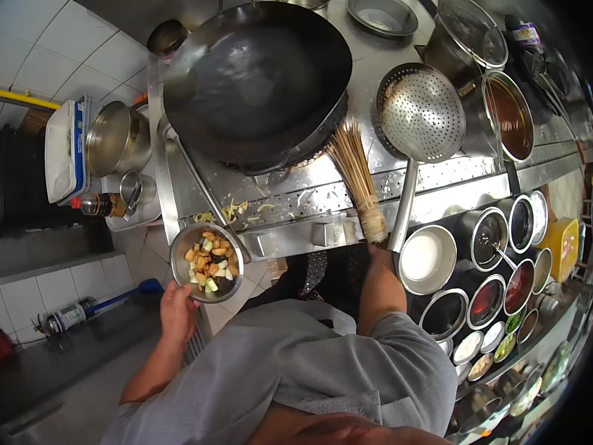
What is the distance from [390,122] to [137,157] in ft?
2.542

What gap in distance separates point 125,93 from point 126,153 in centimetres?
66.3

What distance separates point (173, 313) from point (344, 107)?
2.020ft

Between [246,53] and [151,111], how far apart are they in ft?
1.240

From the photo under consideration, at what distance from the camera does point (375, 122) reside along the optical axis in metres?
0.546

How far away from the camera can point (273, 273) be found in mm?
1354

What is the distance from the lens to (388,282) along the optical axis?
48.3cm

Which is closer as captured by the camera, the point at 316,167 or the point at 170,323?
the point at 170,323

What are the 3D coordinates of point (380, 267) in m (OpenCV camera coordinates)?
(0.208, 0.110, 0.526)

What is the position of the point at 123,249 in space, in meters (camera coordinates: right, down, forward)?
(-1.394, 0.245, 1.461)

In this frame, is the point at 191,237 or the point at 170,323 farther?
the point at 191,237

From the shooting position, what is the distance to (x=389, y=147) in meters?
0.558

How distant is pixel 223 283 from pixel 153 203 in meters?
0.485

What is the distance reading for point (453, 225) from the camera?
52.9 cm

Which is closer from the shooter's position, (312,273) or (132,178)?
(132,178)

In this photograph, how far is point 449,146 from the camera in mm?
469

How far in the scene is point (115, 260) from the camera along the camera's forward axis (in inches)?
52.20

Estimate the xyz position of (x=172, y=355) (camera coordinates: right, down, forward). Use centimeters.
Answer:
(-21.8, 25.4, 32.4)

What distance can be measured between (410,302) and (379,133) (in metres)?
0.475

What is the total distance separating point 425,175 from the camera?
556 mm

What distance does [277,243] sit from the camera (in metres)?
0.566

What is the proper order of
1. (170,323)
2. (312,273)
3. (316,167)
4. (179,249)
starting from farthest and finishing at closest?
1. (312,273)
2. (316,167)
3. (179,249)
4. (170,323)

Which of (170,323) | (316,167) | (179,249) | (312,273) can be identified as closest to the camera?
(170,323)
